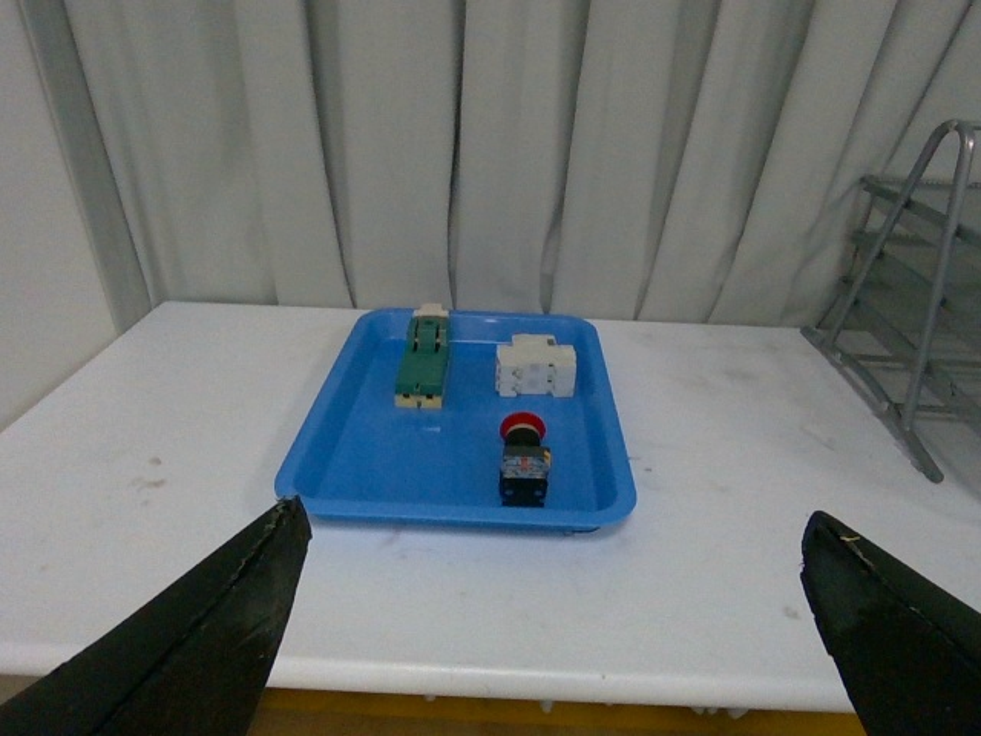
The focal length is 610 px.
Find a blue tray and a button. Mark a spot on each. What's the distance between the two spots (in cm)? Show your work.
Blue tray: at (370, 460), depth ≈ 51.5 cm
Button: at (523, 457), depth ≈ 47.4 cm
Offset in the image plane ≈ 12.7 cm
Depth offset = 51.5 - 47.4 = 4.1 cm
Straight-line distance = √(offset in the image plane² + depth offset²) = √(12.7² + 4.1²) = 13.3 cm
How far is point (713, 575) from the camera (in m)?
0.422
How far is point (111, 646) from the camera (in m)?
0.066
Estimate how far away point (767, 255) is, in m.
0.685
